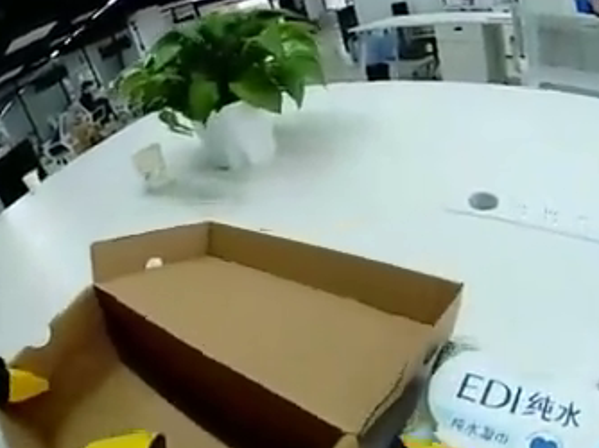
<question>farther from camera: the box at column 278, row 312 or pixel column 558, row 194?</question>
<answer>pixel column 558, row 194</answer>
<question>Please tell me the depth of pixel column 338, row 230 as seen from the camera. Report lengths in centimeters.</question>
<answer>45.8</answer>
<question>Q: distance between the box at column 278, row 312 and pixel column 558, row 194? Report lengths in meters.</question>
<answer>0.386</answer>
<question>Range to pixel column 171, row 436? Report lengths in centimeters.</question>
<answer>26.0</answer>
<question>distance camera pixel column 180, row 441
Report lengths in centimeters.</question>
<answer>25.5</answer>
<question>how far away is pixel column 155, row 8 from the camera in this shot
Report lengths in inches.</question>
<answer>213.9</answer>
